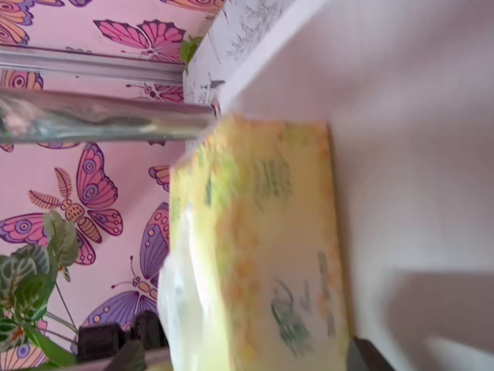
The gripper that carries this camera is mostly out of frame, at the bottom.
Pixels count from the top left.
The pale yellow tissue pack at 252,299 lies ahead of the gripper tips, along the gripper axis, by 13 millimeters.
